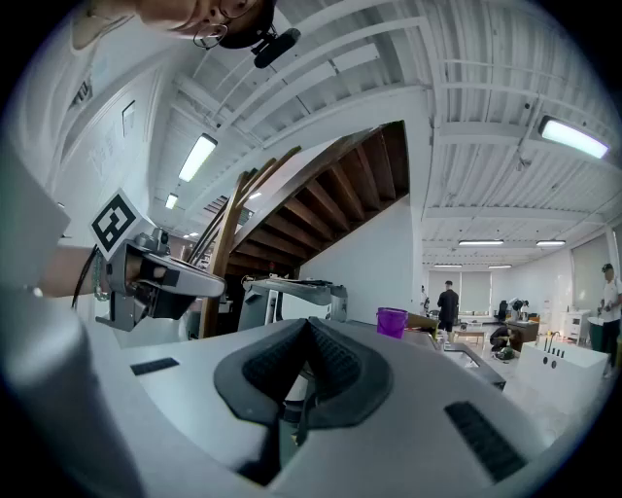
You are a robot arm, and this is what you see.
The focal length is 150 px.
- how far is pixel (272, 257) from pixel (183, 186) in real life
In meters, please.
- Approximately 2.76 m.
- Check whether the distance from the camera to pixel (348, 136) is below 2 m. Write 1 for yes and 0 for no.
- 1
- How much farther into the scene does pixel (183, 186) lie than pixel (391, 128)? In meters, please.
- My estimate is 1.42 m.
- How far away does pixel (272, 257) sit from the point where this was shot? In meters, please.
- Its depth is about 2.13 m.
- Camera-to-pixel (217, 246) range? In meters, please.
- 1.55 m from the camera.
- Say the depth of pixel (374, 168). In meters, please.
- Somewhere near 1.49 m.
